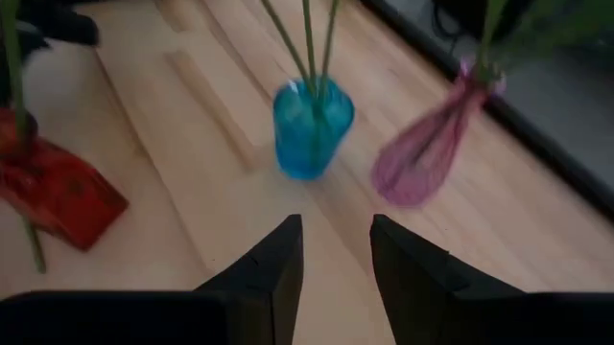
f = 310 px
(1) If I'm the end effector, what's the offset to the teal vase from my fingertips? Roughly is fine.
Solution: 1 cm to the left, 1 cm up, 15 cm forward
